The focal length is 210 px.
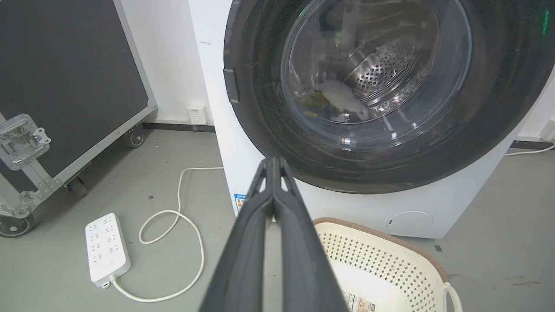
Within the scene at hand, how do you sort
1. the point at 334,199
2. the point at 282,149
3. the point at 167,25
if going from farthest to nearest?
the point at 167,25 > the point at 334,199 > the point at 282,149

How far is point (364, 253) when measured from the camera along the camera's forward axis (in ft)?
1.722

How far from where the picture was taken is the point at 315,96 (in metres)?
0.434

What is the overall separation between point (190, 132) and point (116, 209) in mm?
555

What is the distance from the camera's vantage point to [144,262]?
0.607 metres

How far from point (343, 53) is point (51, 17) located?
2.919ft

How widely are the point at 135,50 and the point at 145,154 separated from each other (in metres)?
0.506

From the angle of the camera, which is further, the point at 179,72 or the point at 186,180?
the point at 179,72

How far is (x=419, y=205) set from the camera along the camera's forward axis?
519mm

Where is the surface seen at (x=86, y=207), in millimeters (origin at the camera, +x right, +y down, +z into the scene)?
(-740, 221, 801)

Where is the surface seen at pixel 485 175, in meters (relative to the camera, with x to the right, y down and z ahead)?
(0.451, 0.054, 0.436)

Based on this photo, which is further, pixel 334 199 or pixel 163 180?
pixel 163 180

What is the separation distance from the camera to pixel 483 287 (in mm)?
505

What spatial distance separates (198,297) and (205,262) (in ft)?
0.318

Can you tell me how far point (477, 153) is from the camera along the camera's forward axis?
1.164ft

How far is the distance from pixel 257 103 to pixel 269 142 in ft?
0.280

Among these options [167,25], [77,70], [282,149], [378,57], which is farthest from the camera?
[167,25]

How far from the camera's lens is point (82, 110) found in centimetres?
75.6

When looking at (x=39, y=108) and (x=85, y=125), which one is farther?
(x=85, y=125)

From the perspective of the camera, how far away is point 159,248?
0.644 meters

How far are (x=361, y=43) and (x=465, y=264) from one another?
65.2cm

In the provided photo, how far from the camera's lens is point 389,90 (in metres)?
0.403

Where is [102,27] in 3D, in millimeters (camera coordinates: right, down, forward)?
(-678, -481, 795)
